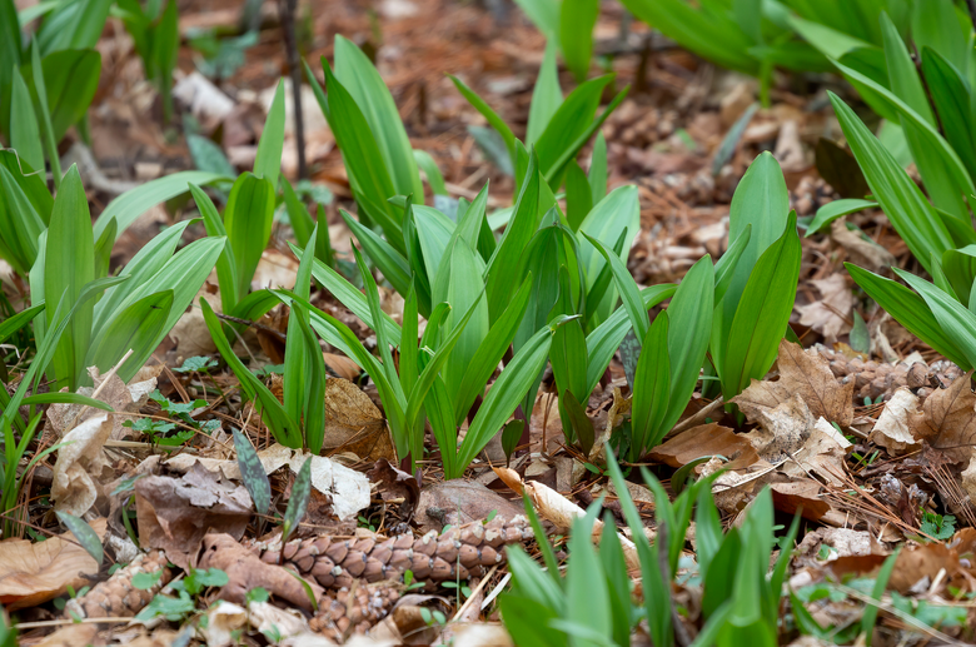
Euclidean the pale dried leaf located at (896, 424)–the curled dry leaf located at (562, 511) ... 8.3 inches
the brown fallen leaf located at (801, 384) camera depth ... 25.4 inches
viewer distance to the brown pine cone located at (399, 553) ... 21.2 inches
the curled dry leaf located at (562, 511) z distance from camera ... 22.4 inches
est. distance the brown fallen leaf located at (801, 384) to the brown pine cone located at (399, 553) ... 10.5 inches
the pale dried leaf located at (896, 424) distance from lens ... 24.7 inches
